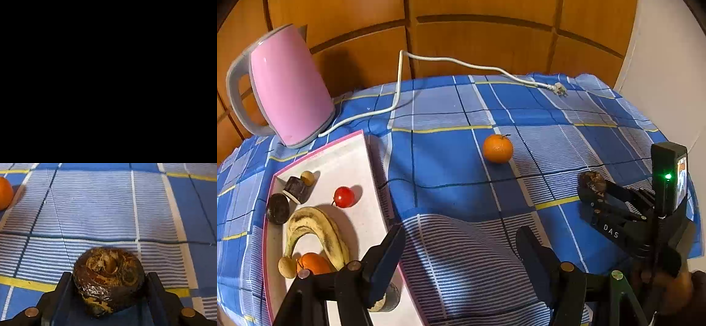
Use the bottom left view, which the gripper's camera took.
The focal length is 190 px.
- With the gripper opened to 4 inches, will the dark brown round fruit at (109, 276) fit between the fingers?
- yes
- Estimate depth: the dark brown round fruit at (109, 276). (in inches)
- 4.0 inches
